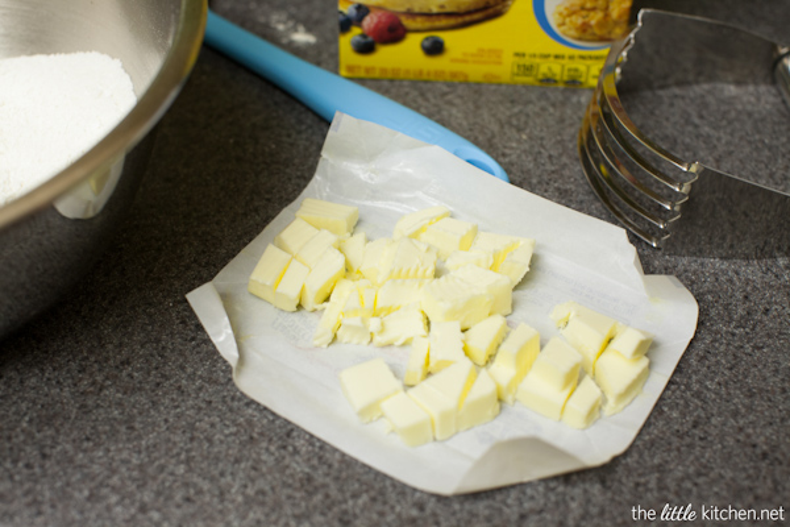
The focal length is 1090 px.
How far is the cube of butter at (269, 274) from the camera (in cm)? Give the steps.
Endpoints: (278, 248), (258, 297)
Actual size ≈ 2.0 cm
Size in pixels = √((278 − 258)² + (297 − 248)²) = 53 px
Distance from the camera = focal length × actual size ÷ size in pixels = 1090 × 2.0 ÷ 53 = 41.1 cm
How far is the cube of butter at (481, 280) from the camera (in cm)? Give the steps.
Endpoints: (463, 266), (511, 312)
Actual size ≈ 2.4 cm
Size in pixels = √((511 − 463)² + (312 − 266)²) = 66 px
Distance from the camera = focal length × actual size ÷ size in pixels = 1090 × 2.4 ÷ 66 = 39.6 cm
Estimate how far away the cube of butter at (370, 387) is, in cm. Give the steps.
Endpoints: (347, 368), (378, 418)
Actual size ≈ 2.0 cm
Size in pixels = √((378 − 347)² + (418 − 368)²) = 59 px
Distance from the camera = focal length × actual size ÷ size in pixels = 1090 × 2.0 ÷ 59 = 36.9 cm
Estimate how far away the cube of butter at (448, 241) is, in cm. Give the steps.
Endpoints: (419, 237), (475, 237)
Actual size ≈ 2.1 cm
Size in pixels = 475 − 419 = 56 px
Distance from the camera = focal length × actual size ÷ size in pixels = 1090 × 2.1 ÷ 56 = 40.9 cm
